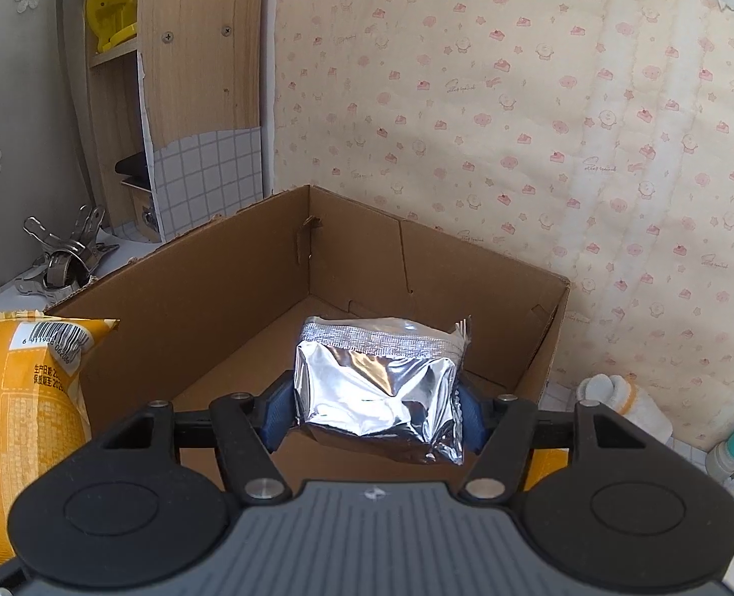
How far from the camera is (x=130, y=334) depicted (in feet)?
0.675

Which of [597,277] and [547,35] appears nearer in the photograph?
[547,35]

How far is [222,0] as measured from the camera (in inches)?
9.46

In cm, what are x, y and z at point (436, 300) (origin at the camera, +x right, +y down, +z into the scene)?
(5.2, 0.2, 28.0)

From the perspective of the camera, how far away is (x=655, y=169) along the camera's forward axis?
0.566 feet

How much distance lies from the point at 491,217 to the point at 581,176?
7.8 cm

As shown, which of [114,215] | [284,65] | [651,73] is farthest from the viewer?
[114,215]

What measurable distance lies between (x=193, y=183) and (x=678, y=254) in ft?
1.328

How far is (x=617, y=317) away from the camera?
0.237 metres

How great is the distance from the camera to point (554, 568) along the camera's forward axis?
0.122 feet

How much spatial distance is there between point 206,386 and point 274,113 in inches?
10.41

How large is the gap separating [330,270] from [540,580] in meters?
0.310

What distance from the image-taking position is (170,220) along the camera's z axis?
31.6cm

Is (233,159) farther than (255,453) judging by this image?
Yes

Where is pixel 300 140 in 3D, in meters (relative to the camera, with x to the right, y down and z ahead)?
(-0.064, -0.150, 0.334)

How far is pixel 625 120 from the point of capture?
17.0cm

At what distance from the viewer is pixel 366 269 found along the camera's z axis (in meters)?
0.305

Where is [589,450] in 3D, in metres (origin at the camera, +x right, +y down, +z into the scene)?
(0.046, 0.032, 0.063)

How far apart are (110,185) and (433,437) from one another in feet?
1.658

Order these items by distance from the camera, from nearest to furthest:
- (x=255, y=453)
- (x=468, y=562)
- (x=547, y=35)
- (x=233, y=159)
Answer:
(x=468, y=562)
(x=255, y=453)
(x=547, y=35)
(x=233, y=159)

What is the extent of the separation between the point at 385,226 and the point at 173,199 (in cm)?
20.1

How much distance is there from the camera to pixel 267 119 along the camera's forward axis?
34.9 cm

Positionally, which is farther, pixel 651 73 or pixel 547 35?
pixel 547 35
